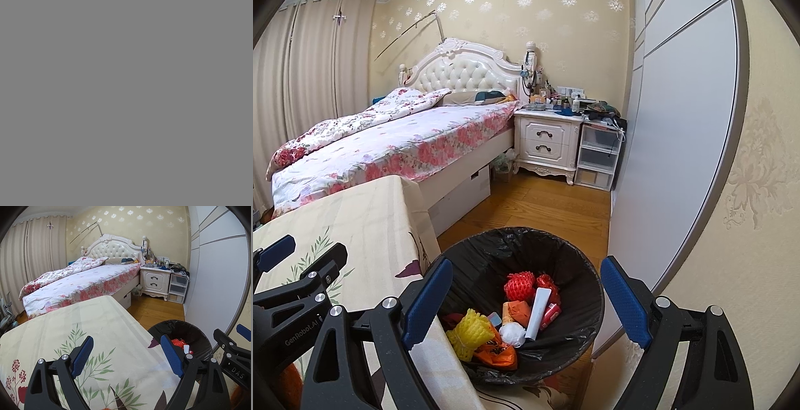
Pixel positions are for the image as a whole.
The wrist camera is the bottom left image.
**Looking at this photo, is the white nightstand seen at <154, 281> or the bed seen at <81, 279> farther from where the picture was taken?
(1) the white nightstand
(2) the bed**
(1)

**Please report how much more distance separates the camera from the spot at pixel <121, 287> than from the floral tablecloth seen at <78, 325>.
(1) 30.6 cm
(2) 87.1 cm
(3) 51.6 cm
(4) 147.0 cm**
(2)

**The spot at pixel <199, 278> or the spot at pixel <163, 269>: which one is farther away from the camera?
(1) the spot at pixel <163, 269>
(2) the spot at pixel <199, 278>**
(1)

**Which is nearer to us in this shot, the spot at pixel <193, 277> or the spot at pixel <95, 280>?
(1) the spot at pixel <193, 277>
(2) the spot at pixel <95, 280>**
(2)

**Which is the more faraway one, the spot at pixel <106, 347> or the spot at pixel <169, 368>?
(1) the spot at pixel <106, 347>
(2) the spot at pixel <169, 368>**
(1)

